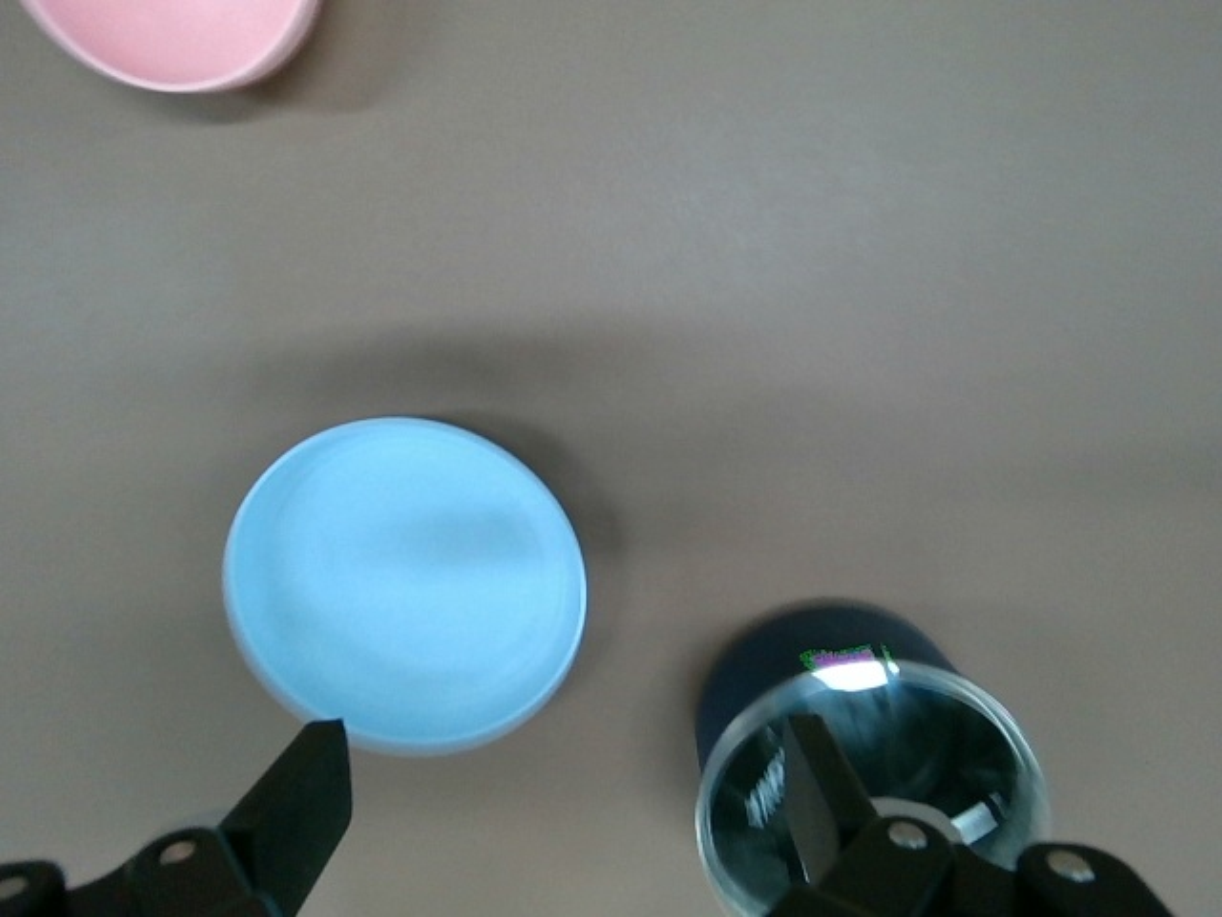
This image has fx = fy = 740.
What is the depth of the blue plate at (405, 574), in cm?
40.9
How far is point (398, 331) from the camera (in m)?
0.407
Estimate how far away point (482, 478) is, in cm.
41.7
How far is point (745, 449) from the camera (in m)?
0.415
